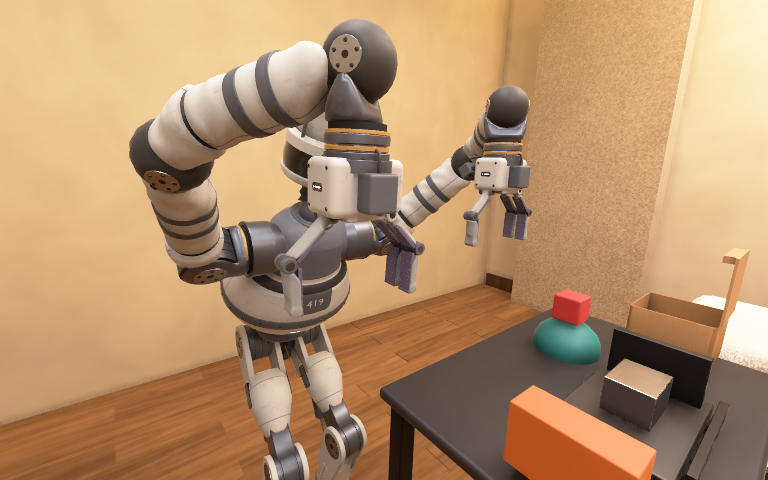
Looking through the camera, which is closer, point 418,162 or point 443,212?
point 418,162

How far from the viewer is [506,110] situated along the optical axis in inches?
21.38

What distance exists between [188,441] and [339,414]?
35.04 inches

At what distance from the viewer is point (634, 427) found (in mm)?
446

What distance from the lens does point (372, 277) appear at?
8.463ft

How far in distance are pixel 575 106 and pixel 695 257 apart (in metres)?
1.270

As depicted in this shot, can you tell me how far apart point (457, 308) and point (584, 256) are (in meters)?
1.028

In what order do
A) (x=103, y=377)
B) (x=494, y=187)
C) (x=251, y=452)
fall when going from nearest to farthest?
1. (x=494, y=187)
2. (x=251, y=452)
3. (x=103, y=377)

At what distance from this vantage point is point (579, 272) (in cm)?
254.9

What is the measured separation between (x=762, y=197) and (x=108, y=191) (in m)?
3.419

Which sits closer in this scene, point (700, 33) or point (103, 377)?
point (103, 377)

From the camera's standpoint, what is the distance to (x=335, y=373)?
0.971 meters

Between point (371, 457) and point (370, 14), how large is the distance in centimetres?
244.9

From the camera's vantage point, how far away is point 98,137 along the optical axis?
1480 mm

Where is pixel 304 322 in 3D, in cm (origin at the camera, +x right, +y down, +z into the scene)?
(-19.2, 19.9, 82.0)

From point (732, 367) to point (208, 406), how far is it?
1848 mm

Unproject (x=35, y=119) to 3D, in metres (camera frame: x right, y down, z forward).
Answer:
(-1.388, -0.480, 1.355)

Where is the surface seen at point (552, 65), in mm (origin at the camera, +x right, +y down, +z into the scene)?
(1261, -1306, 2547)

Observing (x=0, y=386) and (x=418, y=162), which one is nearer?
(x=0, y=386)

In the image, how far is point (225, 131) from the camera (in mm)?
340

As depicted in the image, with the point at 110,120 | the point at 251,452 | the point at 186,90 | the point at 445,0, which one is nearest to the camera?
the point at 186,90

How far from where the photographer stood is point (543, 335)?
2.177 ft

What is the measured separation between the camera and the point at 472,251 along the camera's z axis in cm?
330.0
